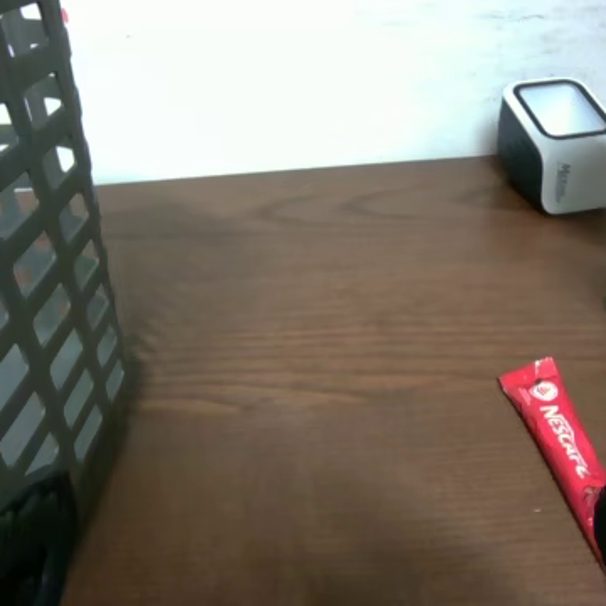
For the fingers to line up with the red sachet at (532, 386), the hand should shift 12cm right.
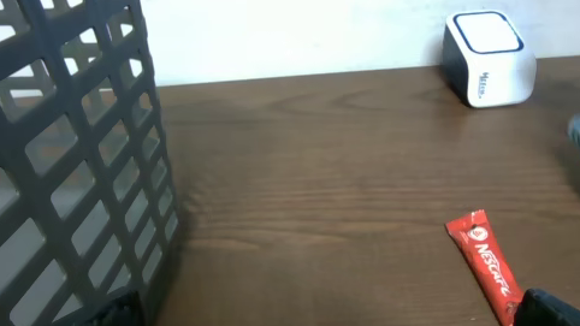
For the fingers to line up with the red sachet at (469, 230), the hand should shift 12cm right.
